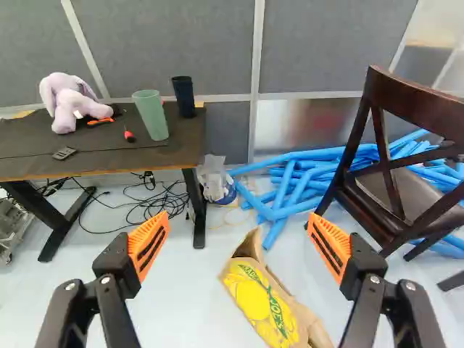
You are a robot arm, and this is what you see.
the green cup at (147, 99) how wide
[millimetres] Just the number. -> 75
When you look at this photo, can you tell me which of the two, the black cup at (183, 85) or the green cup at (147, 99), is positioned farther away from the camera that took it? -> black cup
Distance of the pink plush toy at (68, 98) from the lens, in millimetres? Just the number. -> 697
